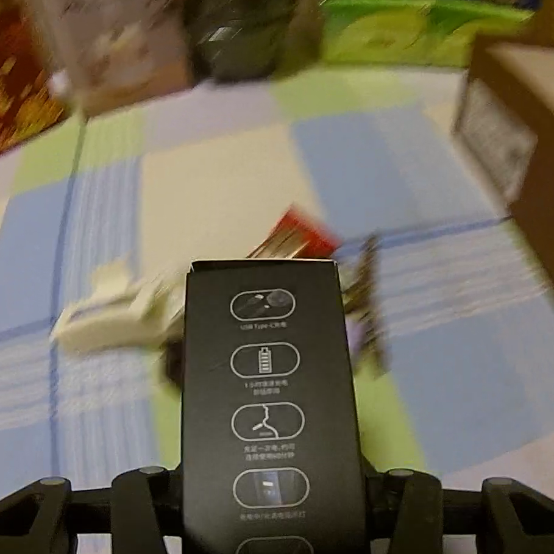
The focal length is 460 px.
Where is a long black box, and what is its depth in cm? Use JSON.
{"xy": [266, 405], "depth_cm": 10.9}
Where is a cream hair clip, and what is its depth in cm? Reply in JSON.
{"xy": [111, 320], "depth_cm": 26.4}
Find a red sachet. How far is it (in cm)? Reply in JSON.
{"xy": [294, 241], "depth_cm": 30.1}
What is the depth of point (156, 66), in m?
0.41
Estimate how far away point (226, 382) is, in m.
0.11
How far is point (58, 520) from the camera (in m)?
0.08
